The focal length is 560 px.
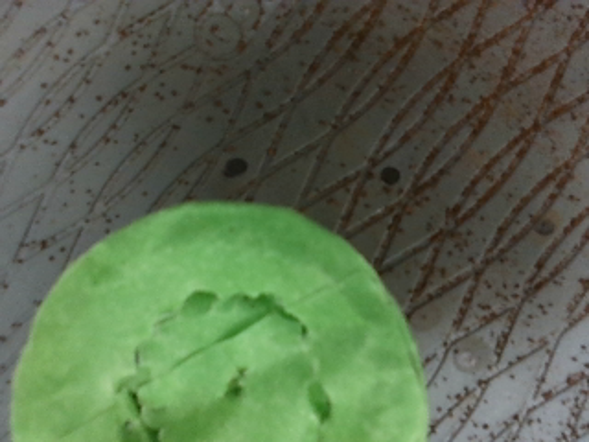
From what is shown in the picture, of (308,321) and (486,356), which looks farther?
(486,356)

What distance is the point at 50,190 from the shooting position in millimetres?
111

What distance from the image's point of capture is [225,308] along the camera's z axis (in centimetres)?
7.8

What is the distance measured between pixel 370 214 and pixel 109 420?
0.060 meters

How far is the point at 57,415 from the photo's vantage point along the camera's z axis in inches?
2.81

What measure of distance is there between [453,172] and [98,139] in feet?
0.231

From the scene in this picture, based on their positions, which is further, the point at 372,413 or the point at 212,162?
the point at 212,162

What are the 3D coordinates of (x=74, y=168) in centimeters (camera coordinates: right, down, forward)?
(-4.5, -1.0, 11.1)

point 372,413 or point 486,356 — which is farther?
point 486,356

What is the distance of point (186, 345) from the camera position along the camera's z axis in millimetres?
79

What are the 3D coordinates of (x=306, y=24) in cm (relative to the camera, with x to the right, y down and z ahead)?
(0.1, -3.9, 11.2)

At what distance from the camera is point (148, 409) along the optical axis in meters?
0.080

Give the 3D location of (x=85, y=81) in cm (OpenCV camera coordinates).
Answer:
(-4.3, -2.7, 11.1)

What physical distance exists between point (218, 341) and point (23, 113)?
0.065m

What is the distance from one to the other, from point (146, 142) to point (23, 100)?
25mm

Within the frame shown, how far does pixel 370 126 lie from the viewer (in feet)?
0.367

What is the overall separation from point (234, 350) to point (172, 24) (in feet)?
0.219

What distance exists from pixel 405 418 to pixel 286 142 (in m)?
0.059

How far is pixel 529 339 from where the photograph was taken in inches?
4.42

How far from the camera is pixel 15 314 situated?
0.111 meters

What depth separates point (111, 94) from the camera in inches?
4.38
